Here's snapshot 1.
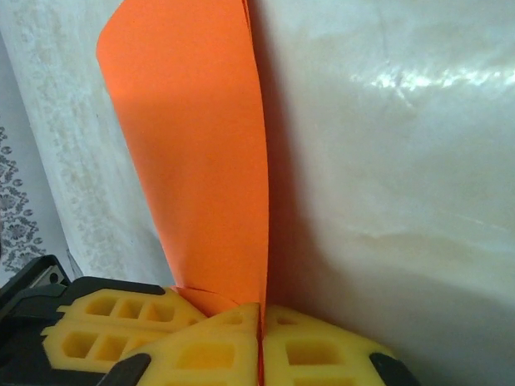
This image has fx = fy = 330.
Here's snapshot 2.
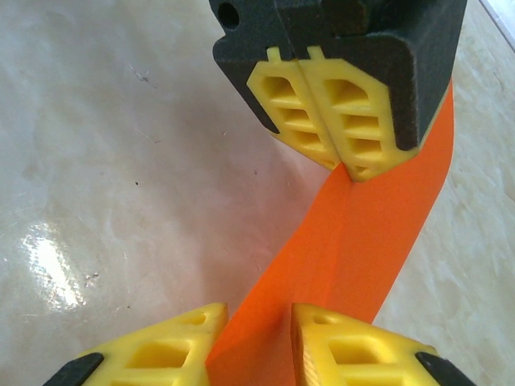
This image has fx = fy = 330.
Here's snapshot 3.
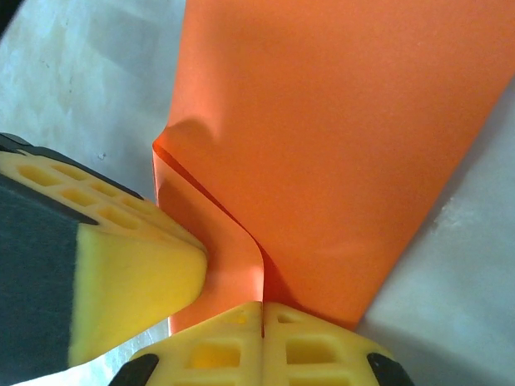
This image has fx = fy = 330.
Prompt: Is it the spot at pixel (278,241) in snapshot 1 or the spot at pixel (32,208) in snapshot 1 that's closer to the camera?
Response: The spot at pixel (278,241) in snapshot 1

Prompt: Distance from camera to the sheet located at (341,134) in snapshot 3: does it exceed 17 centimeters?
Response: No

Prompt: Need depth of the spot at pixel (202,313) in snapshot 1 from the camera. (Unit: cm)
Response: 13.3 centimeters

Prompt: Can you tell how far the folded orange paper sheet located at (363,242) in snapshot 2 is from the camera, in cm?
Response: 14.4 centimeters

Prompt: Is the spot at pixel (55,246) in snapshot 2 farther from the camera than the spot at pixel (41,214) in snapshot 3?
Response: Yes

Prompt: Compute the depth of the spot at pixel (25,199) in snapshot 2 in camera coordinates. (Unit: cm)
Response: 11.5 centimeters

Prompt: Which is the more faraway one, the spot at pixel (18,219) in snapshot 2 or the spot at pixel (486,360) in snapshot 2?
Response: The spot at pixel (486,360) in snapshot 2

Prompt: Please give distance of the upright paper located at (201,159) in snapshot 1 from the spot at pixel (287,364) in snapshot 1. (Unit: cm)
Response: 6.5 centimeters

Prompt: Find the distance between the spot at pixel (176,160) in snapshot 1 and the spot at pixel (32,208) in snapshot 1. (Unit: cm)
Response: 62.6 centimeters

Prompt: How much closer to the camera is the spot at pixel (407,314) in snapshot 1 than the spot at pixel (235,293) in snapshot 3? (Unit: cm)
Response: 3.6 centimeters

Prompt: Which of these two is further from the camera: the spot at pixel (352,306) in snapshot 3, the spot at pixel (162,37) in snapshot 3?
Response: The spot at pixel (162,37) in snapshot 3

